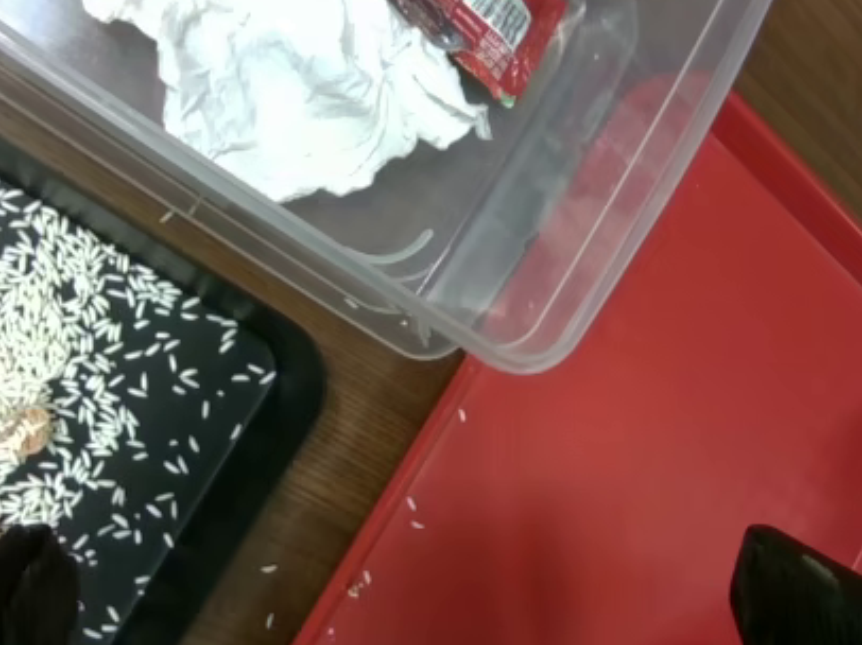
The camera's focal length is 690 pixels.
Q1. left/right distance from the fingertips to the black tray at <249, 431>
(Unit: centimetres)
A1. 5.9 centimetres left.

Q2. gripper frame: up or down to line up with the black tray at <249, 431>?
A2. Down.

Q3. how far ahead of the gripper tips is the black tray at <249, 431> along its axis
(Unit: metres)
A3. 0.148 metres.

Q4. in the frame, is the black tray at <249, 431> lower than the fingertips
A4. No.

